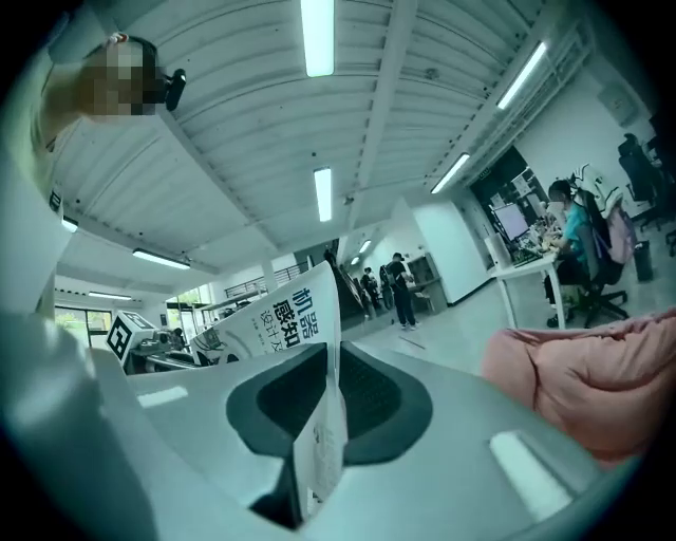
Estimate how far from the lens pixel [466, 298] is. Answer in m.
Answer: The depth is 2.872 m.
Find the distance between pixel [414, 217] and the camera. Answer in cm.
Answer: Its depth is about 328.6 cm.
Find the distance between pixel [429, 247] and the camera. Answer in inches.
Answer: 123.2 in, roughly.
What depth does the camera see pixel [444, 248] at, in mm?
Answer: Maybe 3121 mm.
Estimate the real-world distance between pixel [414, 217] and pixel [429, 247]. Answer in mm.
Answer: Roughly 761 mm.
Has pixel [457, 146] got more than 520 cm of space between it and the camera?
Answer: No
